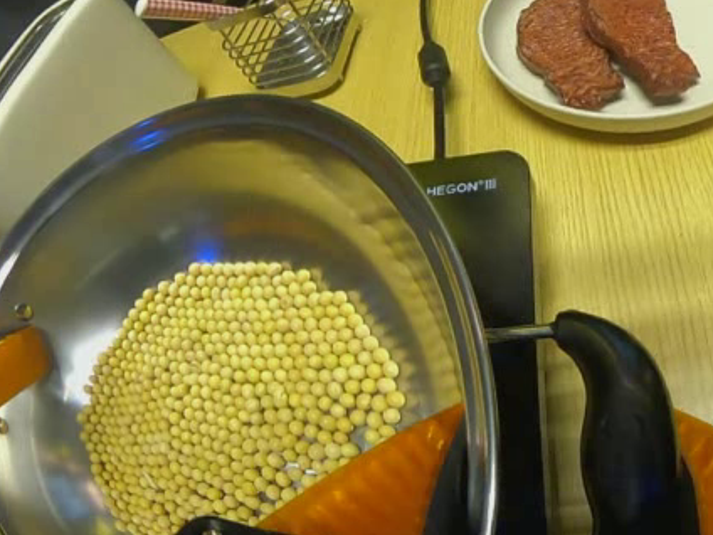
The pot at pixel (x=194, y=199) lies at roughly 25cm from the camera.
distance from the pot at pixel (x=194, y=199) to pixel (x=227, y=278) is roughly 4cm
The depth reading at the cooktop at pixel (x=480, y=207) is 22cm.
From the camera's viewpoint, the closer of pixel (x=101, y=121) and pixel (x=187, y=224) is pixel (x=187, y=224).
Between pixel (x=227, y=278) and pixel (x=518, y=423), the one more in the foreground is pixel (x=518, y=423).
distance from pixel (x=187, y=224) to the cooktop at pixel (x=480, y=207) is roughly 14cm
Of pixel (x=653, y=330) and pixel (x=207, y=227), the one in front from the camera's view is pixel (x=653, y=330).
